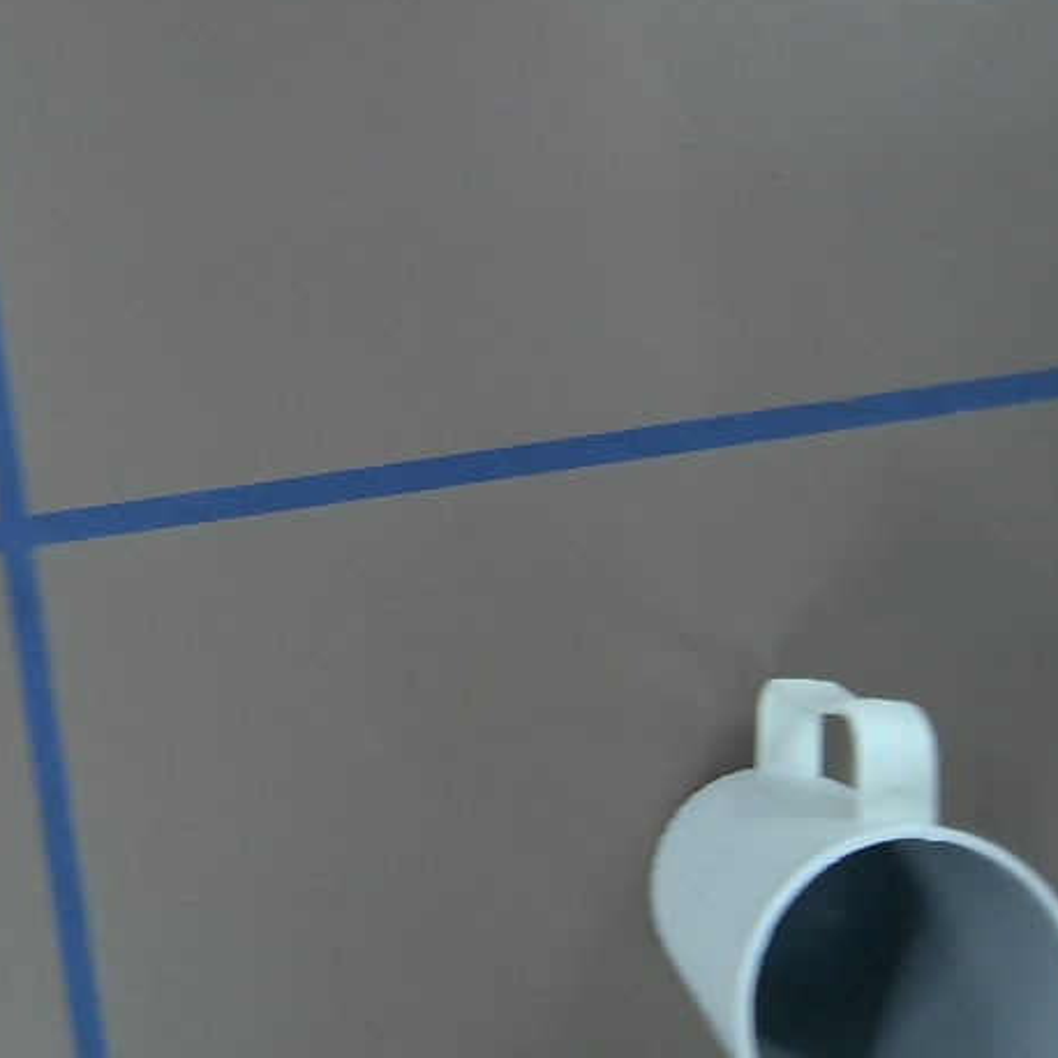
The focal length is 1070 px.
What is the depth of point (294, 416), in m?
0.349
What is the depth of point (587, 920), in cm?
34.1
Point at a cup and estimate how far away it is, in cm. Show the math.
Position in the image: (932, 913)
Edge pixels: (652, 868), (1031, 868)
Size in pixels = 1031 - 652 = 379 px
True size ~ 10.5 cm
Distance = focal length * true size / size in pixels = 1070 * 10.5 / 379 = 29.6 cm
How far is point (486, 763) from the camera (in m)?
0.344
